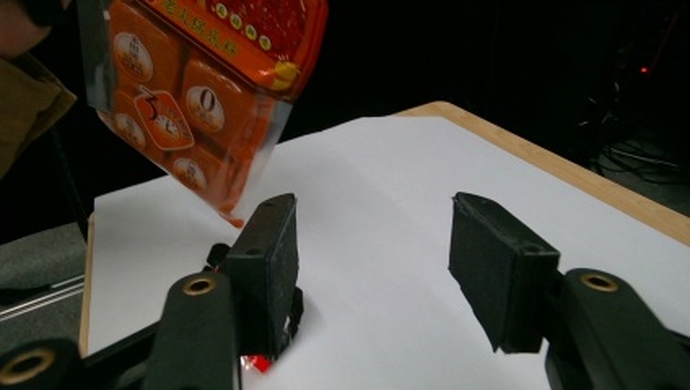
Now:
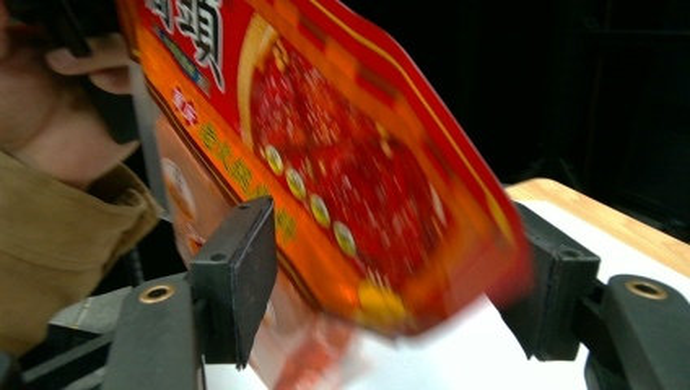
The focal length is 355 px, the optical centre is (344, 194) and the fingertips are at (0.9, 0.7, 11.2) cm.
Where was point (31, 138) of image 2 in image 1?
out of view
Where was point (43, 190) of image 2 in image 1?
out of view
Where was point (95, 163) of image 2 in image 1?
[19, 41]
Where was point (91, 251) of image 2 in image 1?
[13, 122]
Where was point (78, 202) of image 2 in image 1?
[8, 72]
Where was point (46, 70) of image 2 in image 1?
out of view
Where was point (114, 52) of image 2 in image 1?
out of view
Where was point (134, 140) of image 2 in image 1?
[49, 25]
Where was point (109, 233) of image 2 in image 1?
[30, 108]
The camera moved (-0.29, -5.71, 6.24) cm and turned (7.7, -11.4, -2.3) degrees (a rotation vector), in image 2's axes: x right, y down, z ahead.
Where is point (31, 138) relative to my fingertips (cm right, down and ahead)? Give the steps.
In image 1: out of view, so can't triangulate
Depth by eye ≈ 21.1 cm
Right of the camera ≈ -18.8 cm
Down from the camera ≈ -3.4 cm
Offset = (right, down, depth) - fingertips = (-18.8, -3.4, 21.1) - (0.9, 0.7, 11.2) = (-19.7, -4.1, 9.9) cm
Between the fingers? no
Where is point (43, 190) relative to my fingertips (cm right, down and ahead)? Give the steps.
In image 1: out of view, so can't triangulate
Depth by eye ≈ 22.3 cm
Right of the camera ≈ -19.1 cm
Down from the camera ≈ -0.2 cm
Offset = (right, down, depth) - fingertips = (-19.1, -0.2, 22.3) - (0.9, 0.7, 11.2) = (-20.0, -0.9, 11.1) cm
Between the fingers? no
